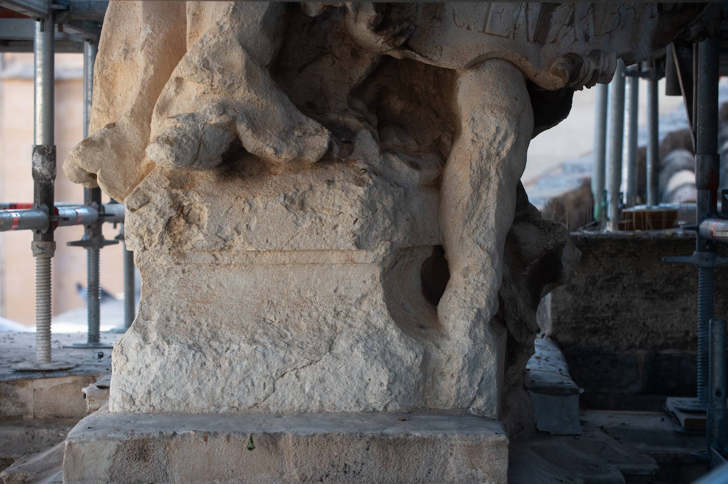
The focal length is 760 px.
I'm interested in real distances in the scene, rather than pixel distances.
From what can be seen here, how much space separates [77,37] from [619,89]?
5.03 metres

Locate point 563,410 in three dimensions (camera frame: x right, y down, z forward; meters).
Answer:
(0.97, 0.81, 3.67)

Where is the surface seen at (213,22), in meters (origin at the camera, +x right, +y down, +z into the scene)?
(-0.48, -0.70, 2.42)

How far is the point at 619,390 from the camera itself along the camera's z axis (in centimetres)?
551

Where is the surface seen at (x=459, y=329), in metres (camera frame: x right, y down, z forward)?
(0.33, 0.31, 2.66)

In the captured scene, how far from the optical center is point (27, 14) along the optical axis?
437 centimetres

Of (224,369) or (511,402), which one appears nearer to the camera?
(224,369)

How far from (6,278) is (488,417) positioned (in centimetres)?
1444

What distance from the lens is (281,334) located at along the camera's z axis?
253 cm

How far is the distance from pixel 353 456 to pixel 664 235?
12.0 feet

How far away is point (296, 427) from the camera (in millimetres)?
2348

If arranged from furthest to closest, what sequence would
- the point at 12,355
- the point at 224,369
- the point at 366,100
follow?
the point at 12,355 > the point at 366,100 > the point at 224,369

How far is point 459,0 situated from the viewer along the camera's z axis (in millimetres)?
1674

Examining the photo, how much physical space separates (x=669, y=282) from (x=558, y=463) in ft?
8.93

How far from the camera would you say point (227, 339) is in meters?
2.51

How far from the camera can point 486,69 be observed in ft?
9.09

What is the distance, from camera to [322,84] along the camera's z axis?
2873 mm

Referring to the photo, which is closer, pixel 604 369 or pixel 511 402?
pixel 511 402

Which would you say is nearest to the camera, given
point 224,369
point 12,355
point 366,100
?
point 224,369

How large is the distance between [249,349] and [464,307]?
0.77 m

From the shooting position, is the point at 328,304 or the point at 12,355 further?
the point at 12,355

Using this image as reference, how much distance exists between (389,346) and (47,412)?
248 cm

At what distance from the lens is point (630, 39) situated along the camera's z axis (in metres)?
2.98
